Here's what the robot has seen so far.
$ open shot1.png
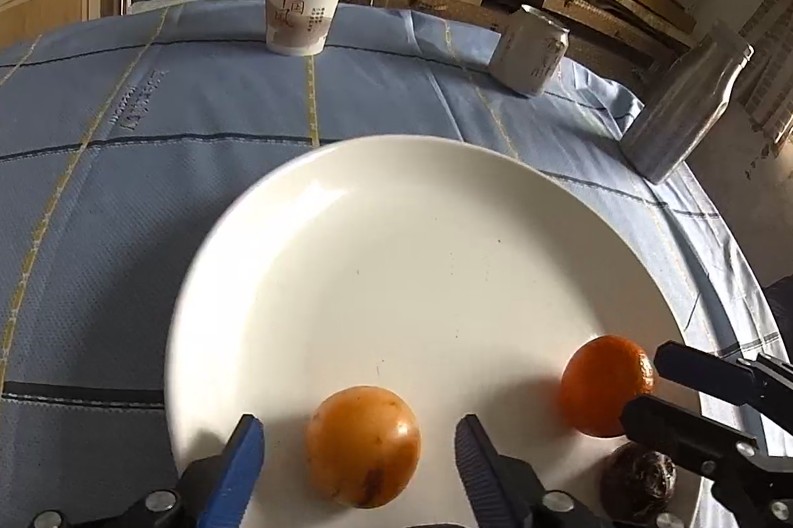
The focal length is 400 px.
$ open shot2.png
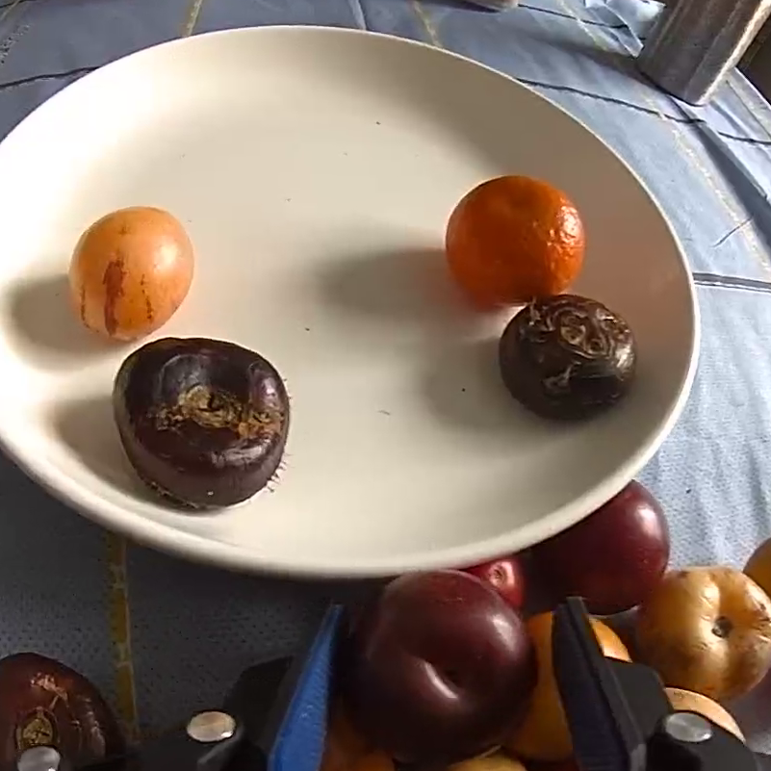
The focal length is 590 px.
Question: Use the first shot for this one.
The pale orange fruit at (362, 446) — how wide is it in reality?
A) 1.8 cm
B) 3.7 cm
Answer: B

